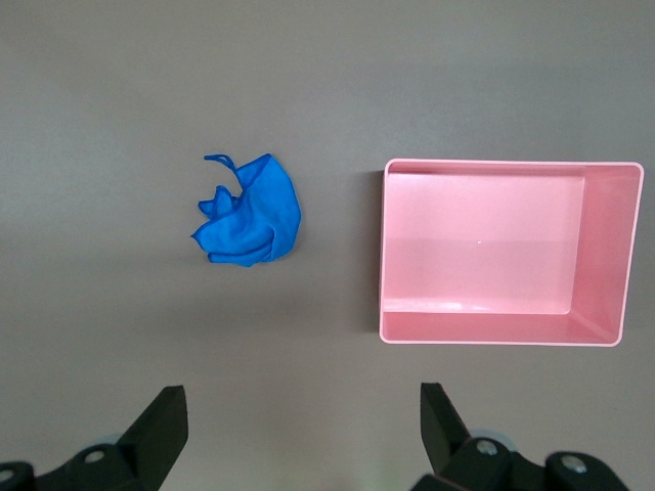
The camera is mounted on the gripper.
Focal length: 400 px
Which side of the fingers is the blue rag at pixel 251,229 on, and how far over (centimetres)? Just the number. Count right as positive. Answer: -9.7
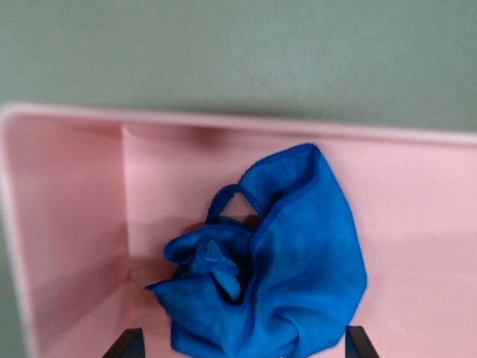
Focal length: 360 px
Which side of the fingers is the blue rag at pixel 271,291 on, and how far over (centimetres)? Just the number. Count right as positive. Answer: 1.3
